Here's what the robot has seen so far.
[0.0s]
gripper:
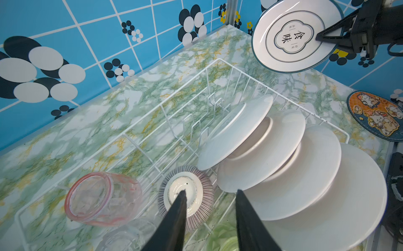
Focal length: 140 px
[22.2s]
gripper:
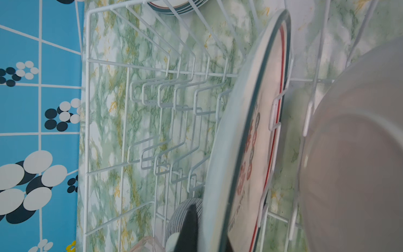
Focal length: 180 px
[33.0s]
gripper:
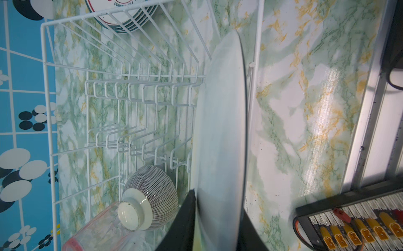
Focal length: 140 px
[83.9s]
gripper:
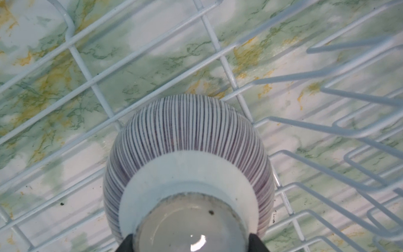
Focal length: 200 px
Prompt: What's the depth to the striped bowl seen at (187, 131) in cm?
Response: 9.8 centimeters, roughly.

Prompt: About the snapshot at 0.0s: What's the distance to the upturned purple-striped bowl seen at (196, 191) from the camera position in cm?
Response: About 24.5 centimeters.

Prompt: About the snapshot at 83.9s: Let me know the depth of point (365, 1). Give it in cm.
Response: 15.4 centimeters from the camera.

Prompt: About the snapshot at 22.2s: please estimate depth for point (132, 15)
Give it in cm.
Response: Estimated at 33.7 centimeters.

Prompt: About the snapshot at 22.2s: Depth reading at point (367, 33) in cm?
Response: Depth: 17.3 centimeters.

